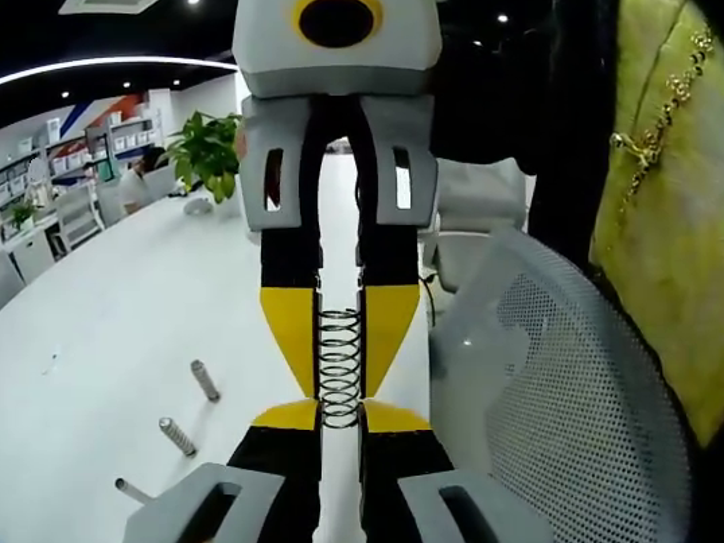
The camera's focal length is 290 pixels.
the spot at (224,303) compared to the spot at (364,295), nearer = spot at (364,295)
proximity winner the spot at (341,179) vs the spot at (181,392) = spot at (181,392)
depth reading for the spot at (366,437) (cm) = 7.7
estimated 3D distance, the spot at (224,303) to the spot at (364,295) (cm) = 38.4
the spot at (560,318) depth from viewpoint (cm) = 18.6
